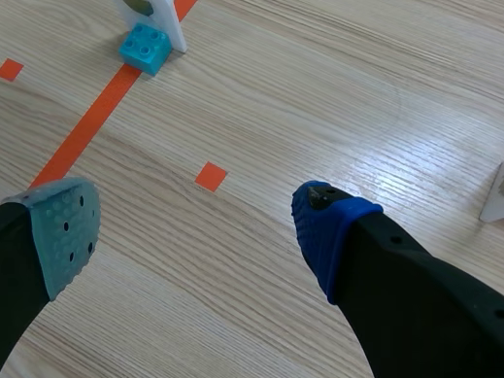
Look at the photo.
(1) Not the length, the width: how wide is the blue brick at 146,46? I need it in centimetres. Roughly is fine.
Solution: 4 centimetres
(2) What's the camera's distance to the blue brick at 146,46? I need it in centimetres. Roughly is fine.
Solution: 33 centimetres
